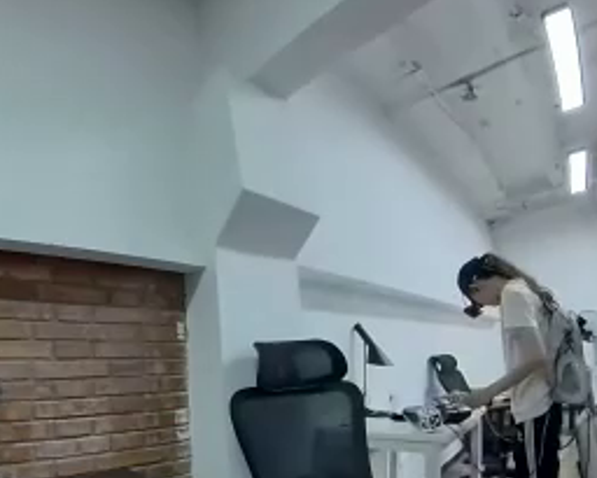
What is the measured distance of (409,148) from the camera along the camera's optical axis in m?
3.461

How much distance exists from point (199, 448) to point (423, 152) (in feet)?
11.830

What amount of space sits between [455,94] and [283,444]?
10.021 feet

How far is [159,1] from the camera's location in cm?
148.0

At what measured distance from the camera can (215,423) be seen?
38.94 inches

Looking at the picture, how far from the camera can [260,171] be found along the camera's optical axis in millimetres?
1201

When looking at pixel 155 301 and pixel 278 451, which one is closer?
pixel 278 451

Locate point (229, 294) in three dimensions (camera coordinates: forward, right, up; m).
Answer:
(1.138, -0.220, -0.181)

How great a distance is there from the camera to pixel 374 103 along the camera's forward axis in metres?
3.093

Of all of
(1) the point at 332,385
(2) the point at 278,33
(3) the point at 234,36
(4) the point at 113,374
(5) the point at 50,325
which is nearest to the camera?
(5) the point at 50,325

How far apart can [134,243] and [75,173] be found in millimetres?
274

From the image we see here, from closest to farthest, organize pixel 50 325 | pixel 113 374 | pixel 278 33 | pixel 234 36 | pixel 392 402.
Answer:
pixel 50 325, pixel 113 374, pixel 278 33, pixel 234 36, pixel 392 402

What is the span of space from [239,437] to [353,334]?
1.237 metres

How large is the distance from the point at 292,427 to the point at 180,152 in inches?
39.88

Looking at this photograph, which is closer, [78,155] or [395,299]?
[78,155]

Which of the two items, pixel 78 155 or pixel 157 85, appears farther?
pixel 157 85

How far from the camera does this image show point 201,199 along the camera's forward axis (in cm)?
122.6

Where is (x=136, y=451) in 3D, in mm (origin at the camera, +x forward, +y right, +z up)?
(878, -474, -657)

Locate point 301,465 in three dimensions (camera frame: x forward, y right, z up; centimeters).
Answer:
(91.9, 4.6, -64.8)

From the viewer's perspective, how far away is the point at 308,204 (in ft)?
4.477

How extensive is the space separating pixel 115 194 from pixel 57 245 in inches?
10.01

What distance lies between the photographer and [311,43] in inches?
49.33

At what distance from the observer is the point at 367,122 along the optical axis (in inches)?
110.75
